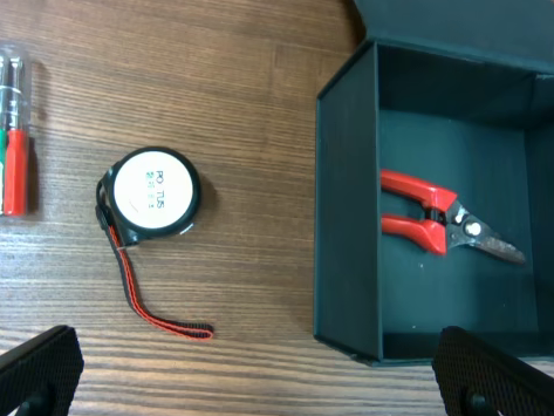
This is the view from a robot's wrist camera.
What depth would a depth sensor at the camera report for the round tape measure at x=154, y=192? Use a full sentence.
The estimated depth of the round tape measure at x=154, y=192 from the camera is 8.5 inches.
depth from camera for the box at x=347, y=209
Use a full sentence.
From the lens, the box at x=347, y=209 is about 9.3 inches away.
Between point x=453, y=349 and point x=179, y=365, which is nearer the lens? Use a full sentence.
Weighing point x=179, y=365 against point x=453, y=349 for camera distance, the nearer is point x=453, y=349.
